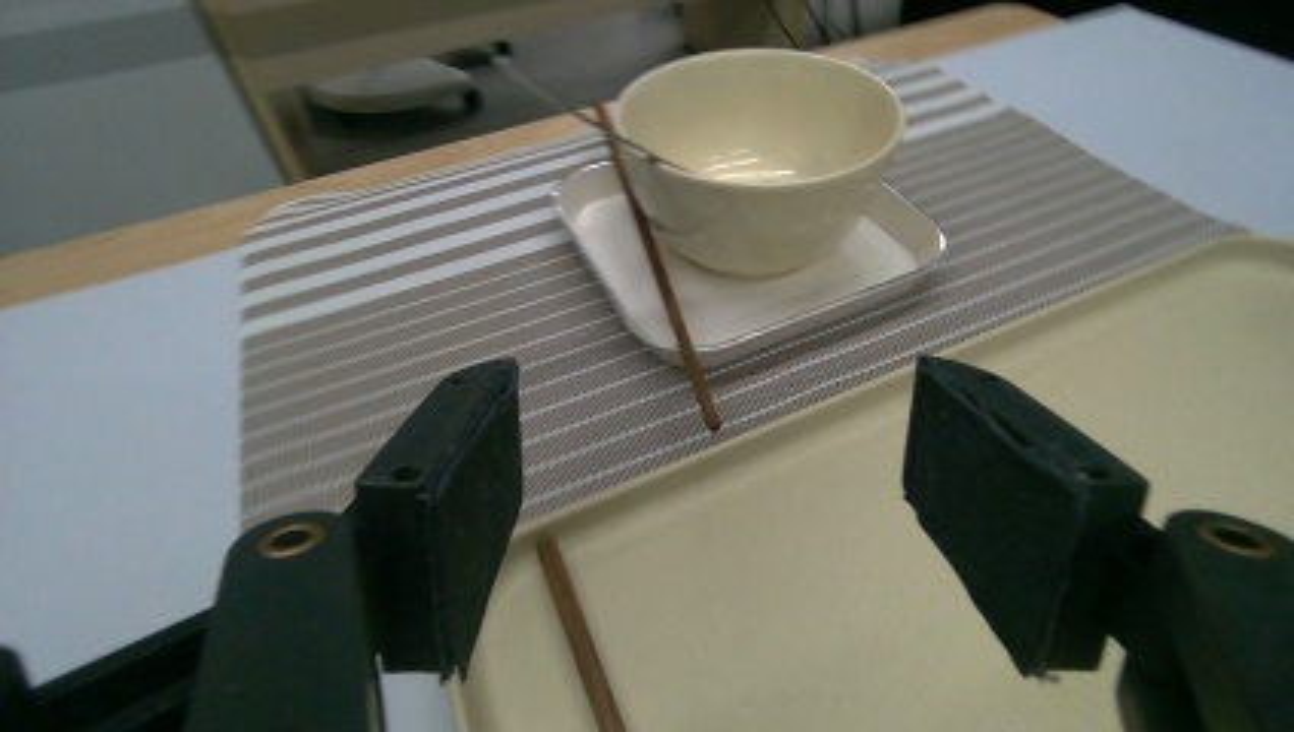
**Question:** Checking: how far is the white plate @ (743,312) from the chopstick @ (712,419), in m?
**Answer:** About 0.080m.

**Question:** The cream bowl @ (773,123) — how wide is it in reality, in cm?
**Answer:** About 9.9cm.

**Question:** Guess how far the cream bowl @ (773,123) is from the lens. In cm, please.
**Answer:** About 32.5cm.

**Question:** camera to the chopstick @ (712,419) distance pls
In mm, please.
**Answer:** About 221mm.

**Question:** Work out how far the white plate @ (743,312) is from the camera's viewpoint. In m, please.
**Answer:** About 0.287m.

